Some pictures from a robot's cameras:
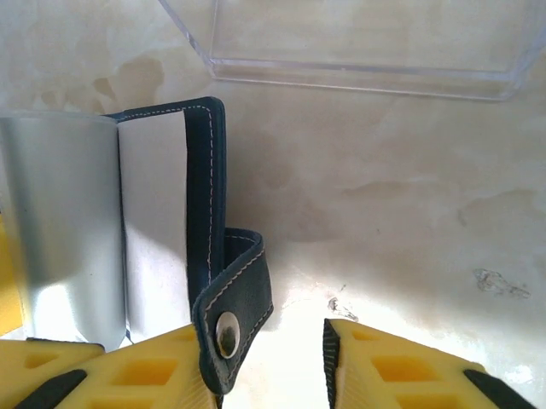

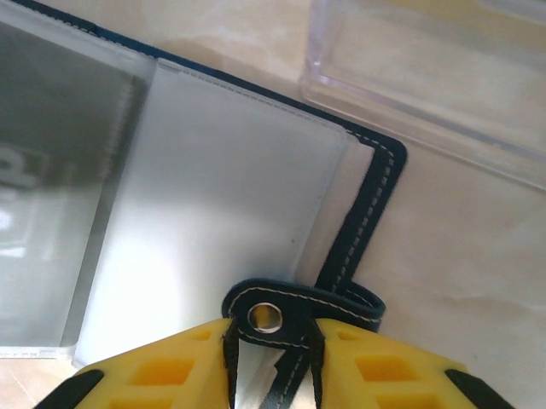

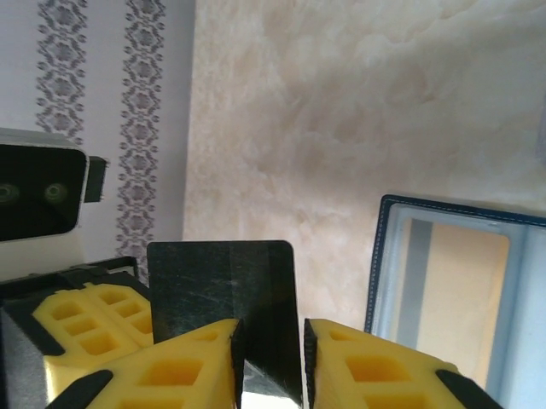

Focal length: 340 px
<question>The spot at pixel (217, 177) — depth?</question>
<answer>0.473 meters, roughly.</answer>
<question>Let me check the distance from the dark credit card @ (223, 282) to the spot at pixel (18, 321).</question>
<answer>approx 0.076 meters</answer>
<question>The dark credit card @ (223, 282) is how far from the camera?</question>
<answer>0.099 meters, roughly.</answer>
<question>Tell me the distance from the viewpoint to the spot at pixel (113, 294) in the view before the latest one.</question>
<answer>It's about 0.110 meters away.</answer>
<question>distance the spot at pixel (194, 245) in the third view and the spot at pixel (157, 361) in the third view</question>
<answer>About 0.038 meters, straight-line.</answer>
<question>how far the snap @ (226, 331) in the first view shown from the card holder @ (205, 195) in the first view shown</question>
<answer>I get 0.044 meters.</answer>
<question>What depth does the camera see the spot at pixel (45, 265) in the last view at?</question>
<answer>About 0.159 meters.</answer>
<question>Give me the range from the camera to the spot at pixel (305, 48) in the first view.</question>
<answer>Around 0.119 meters.</answer>
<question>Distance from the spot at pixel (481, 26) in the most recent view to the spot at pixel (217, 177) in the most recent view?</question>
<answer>Roughly 0.360 meters in a straight line.</answer>
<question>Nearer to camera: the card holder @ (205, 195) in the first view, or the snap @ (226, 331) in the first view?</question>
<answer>The snap sits closer.</answer>
